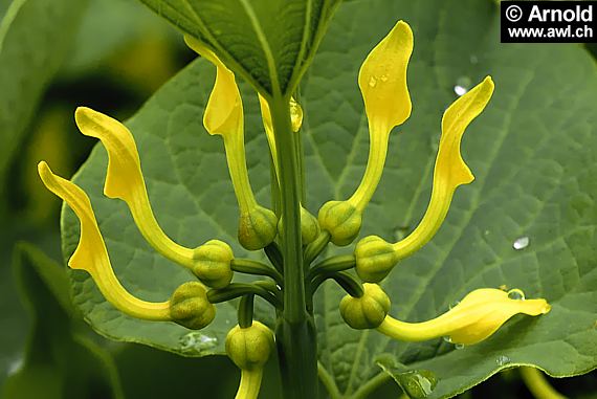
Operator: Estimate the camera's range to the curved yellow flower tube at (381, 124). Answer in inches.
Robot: ~8.0in.
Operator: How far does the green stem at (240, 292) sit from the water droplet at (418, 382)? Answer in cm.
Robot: ~3.4cm.
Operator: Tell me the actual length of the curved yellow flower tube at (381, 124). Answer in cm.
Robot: ~2.8cm.
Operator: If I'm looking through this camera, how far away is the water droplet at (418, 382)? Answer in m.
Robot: ~0.216m.
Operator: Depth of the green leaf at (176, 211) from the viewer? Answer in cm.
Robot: ~25.1cm.
